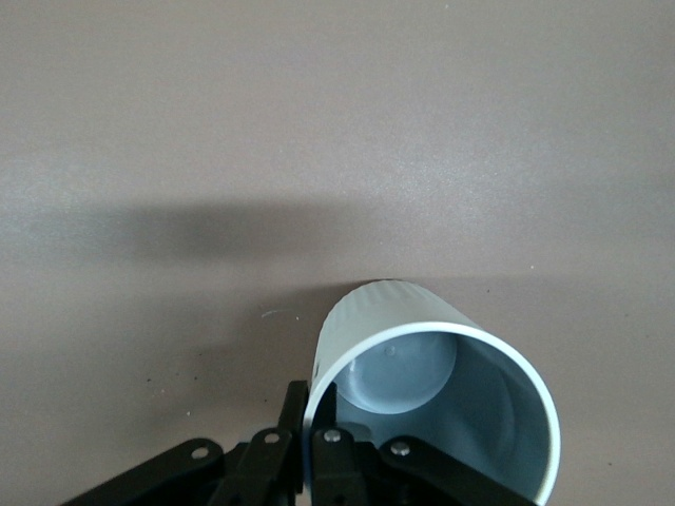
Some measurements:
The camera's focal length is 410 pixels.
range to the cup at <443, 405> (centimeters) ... 20.7
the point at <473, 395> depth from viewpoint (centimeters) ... 19.0
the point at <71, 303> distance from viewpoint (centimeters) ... 21.5
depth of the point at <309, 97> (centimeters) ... 20.5
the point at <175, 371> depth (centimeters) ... 22.0
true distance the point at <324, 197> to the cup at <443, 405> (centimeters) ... 12.3
